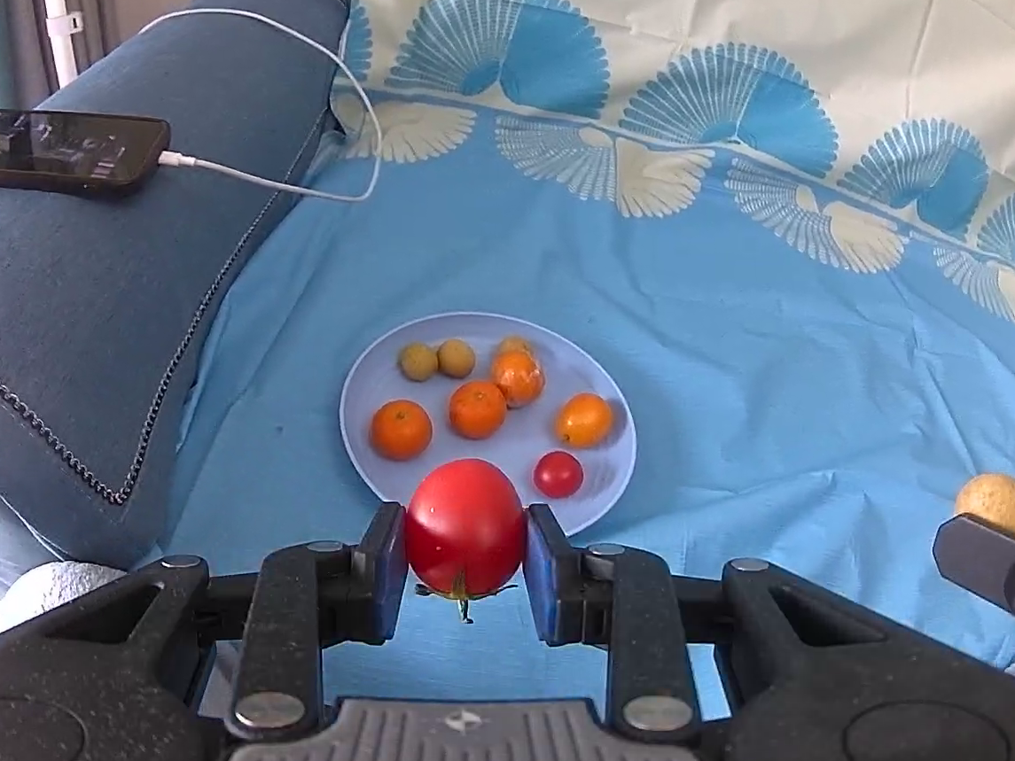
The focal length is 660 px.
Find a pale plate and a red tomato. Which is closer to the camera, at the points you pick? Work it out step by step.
Pale plate: pixel (376, 380), depth ≈ 44.1 cm
Red tomato: pixel (464, 532), depth ≈ 13.0 cm
Compare the depths: 13.0 < 44.1
Closer to the camera: red tomato
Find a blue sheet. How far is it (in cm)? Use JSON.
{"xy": [814, 412], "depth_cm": 49.3}
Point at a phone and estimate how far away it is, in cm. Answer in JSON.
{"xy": [70, 152], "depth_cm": 32.8}
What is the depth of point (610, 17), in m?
0.660
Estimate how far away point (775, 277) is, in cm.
60.9
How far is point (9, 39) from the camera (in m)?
0.633
